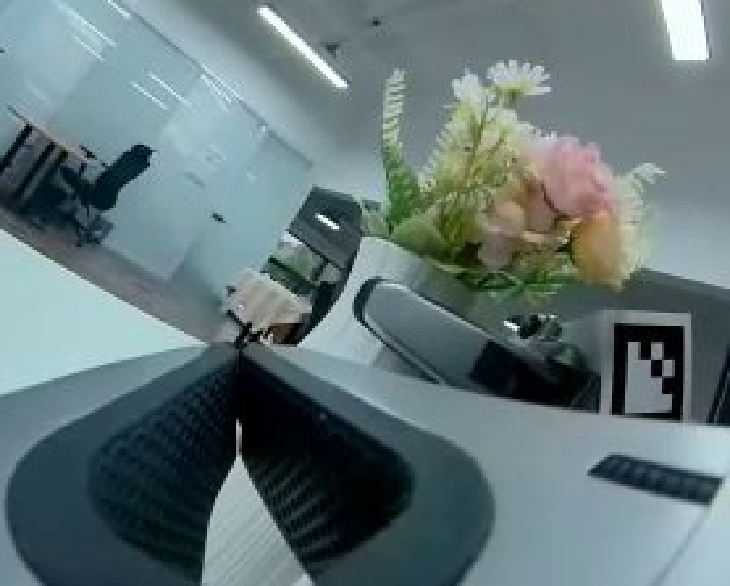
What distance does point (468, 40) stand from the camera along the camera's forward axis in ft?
11.673

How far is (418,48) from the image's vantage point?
398.1cm

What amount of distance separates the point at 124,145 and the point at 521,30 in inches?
163.53

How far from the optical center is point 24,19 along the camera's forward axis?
2280 mm

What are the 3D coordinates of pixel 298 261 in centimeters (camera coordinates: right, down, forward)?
(-96.9, -44.2, 596.7)

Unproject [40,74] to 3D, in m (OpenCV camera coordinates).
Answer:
(-3.158, -1.991, 2.621)

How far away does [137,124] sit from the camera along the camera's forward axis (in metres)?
3.501

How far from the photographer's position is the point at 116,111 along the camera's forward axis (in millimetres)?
3296

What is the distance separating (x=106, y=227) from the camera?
3.624 m

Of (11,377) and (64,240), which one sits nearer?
(11,377)

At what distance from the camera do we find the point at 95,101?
10.178 feet

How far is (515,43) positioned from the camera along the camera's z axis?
331.1cm

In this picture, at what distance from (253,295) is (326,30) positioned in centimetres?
325.8

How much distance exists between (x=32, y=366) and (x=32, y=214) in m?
3.760

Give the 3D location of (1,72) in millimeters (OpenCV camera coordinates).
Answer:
(-3468, -1926, 2345)

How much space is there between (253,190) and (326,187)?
980 millimetres

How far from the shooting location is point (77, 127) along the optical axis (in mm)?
3083

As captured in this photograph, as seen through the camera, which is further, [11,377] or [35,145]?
[35,145]

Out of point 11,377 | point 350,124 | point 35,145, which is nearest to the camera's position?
point 11,377

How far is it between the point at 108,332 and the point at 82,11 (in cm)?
434.8

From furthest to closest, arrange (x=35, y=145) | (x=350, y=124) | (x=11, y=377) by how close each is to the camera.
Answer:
(x=350, y=124), (x=35, y=145), (x=11, y=377)

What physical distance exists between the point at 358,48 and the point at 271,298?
3157 mm
